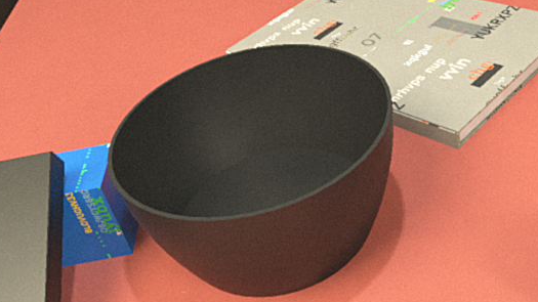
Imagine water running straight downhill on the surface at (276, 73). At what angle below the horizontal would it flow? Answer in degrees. About 82 deg.
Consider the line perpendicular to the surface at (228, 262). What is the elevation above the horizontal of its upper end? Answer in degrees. About 13 deg.
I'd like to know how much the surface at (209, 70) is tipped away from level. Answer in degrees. About 87 deg.
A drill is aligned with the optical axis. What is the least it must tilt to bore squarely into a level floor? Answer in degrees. About 54 deg.
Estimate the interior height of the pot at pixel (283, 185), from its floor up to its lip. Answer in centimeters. About 5.4 centimeters.
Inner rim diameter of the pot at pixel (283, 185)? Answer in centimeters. About 11.7 centimeters.
